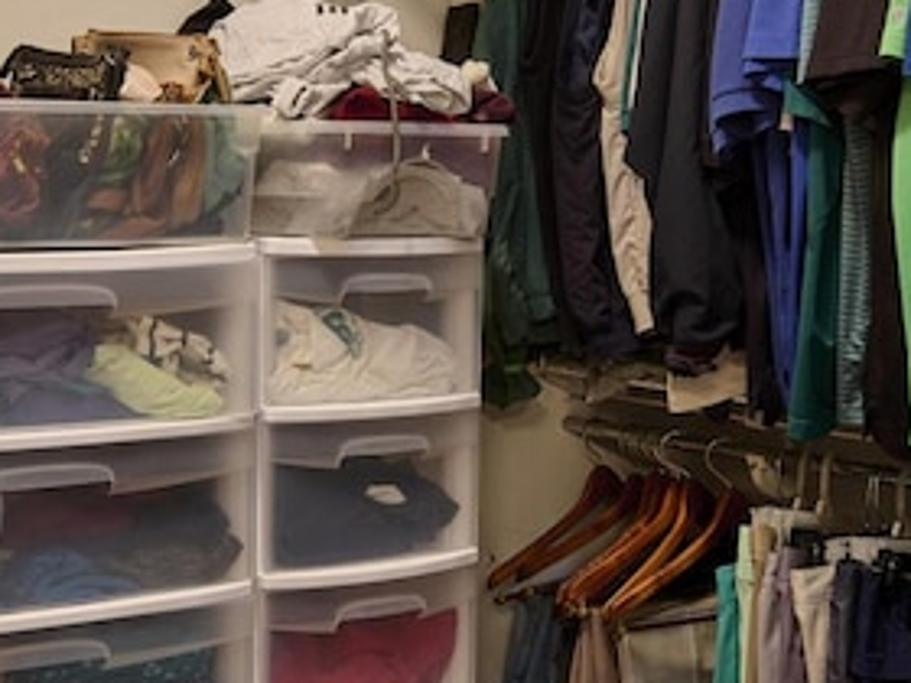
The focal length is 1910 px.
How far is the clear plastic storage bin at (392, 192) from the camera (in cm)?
221.7
